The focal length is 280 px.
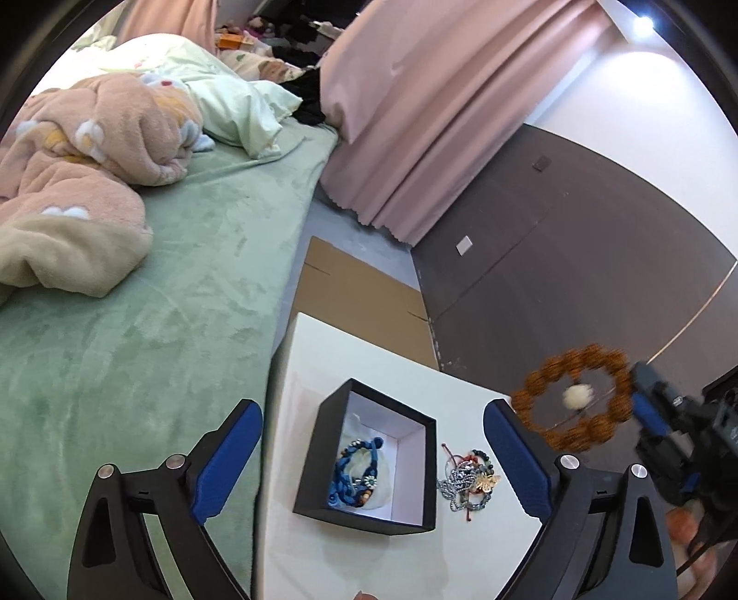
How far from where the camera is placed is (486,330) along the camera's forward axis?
3.371 ft

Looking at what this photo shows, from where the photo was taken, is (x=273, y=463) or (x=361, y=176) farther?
(x=361, y=176)

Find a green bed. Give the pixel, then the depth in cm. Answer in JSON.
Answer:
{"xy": [152, 323], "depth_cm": 20.0}

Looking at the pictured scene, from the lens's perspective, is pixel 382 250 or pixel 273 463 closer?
pixel 273 463

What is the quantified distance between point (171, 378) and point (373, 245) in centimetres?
146.0

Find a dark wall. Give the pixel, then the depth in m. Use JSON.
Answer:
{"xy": [577, 277], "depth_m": 0.751}

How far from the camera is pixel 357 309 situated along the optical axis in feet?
3.688

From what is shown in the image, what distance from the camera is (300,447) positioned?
0.214 metres

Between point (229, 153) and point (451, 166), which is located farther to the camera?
point (451, 166)

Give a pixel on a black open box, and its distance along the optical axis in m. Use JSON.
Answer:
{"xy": [369, 455], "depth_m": 0.232}

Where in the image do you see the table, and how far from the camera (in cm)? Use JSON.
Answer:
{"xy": [323, 351], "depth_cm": 30.6}

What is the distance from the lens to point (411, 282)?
1.556 metres

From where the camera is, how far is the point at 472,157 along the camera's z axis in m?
1.326

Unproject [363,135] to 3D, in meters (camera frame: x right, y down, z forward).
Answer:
(-0.027, -0.850, 1.293)

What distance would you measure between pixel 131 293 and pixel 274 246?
220 millimetres

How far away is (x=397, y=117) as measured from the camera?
3.977 ft

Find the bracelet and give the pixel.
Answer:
(574, 399)

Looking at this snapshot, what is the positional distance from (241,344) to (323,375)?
9.0 cm

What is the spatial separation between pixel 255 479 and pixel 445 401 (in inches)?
10.82

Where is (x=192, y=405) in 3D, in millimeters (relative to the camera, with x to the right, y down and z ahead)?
(-141, 81, 182)

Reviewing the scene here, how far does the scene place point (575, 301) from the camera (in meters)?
0.730

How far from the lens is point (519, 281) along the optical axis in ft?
3.194
